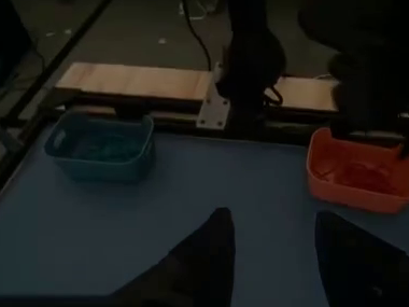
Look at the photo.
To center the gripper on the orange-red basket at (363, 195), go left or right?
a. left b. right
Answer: b.
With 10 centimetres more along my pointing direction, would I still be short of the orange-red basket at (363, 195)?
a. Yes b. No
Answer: a.
